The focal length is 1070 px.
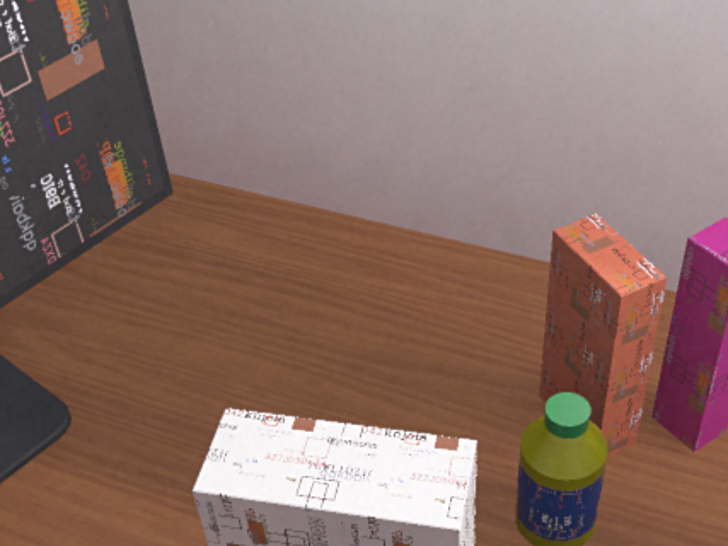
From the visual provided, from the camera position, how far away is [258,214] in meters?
1.097

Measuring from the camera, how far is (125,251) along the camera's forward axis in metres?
1.066

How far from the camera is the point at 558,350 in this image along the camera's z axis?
0.829 m

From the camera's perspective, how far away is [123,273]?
3.414 ft

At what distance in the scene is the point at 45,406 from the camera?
2.961 ft

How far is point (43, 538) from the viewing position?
2.668 ft

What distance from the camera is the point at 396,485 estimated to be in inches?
23.09

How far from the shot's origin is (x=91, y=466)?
86.4cm
